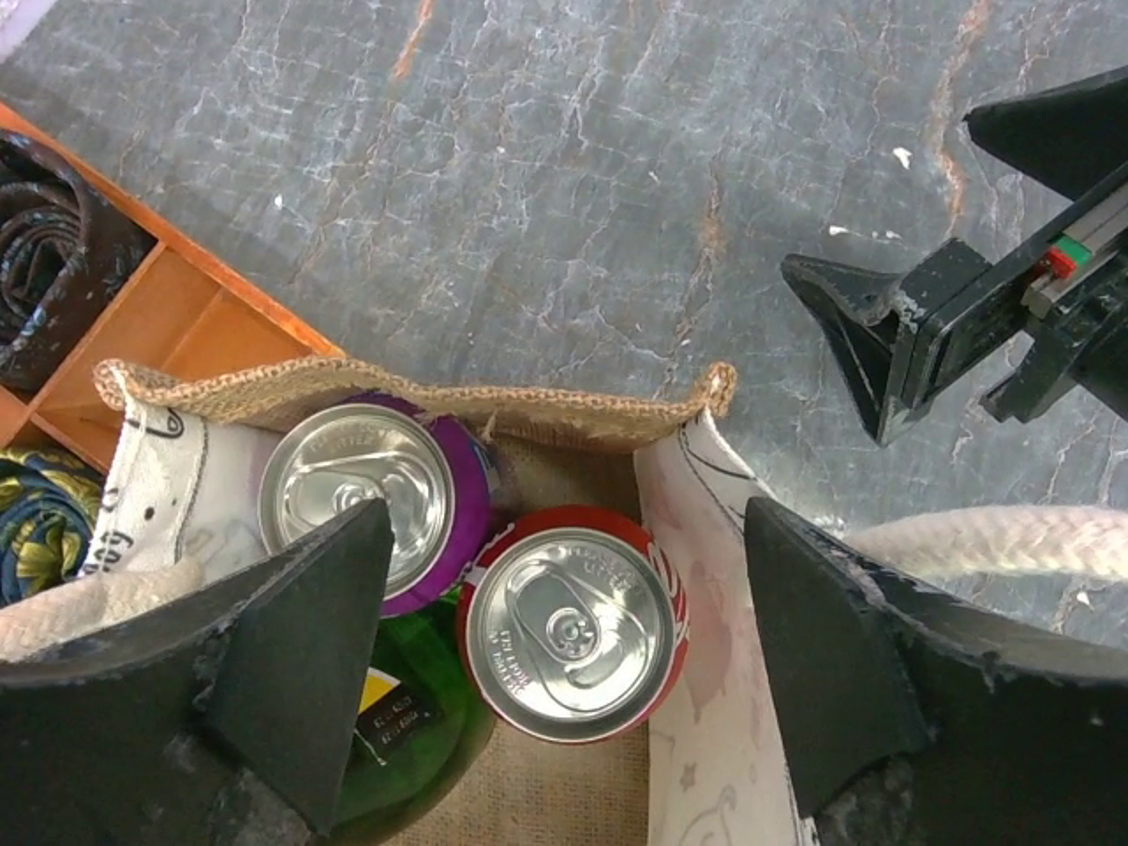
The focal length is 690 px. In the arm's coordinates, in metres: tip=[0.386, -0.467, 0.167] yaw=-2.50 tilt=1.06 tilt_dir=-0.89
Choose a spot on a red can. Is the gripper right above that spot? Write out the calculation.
Red can: pixel (568, 621)
Spot straight below the gripper: (572, 516)
Gap right in the image ≈ -0.002 m
Gap up in the image ≈ -0.027 m
Image right, in the arm's axes = (cos(yaw), sin(yaw)) = (cos(-2.50), sin(-2.50)) = (-0.801, -0.598)
Image up, in the arm's axes = (-sin(yaw), cos(yaw)) = (0.598, -0.801)
Move = gap right × image right + gap up × image up = -0.002 × (-0.801, -0.598) + (-0.027) × (0.598, -0.801) = (-0.015, 0.023) m
New position = tip + move = (0.386, -0.467) + (-0.015, 0.023) = (0.371, -0.444) m
Distance to move = √((-0.015)² + 0.023²) = 0.027 m
Lined up (within 0.02 m)? 0.027 ≥ 0.02, so no
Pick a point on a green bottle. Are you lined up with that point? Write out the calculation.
Green bottle: pixel (397, 758)
Spot straight below the gripper: (572, 516)
Gap right in the image ≈ -0.043 m
Gap up in the image ≈ -0.060 m
Image right, in the arm's axes = (cos(yaw), sin(yaw)) = (cos(-2.50), sin(-2.50)) = (-0.801, -0.598)
Image up, in the arm's axes = (-sin(yaw), cos(yaw)) = (0.598, -0.801)
Move = gap right × image right + gap up × image up = -0.043 × (-0.801, -0.598) + (-0.060) × (0.598, -0.801) = (-0.001, 0.074) m
New position = tip + move = (0.386, -0.467) + (-0.001, 0.074) = (0.385, -0.393) m
Distance to move = √((-0.001)² + 0.074²) = 0.074 m
Lined up (within 0.02 m)? 0.074 ≥ 0.02, so no
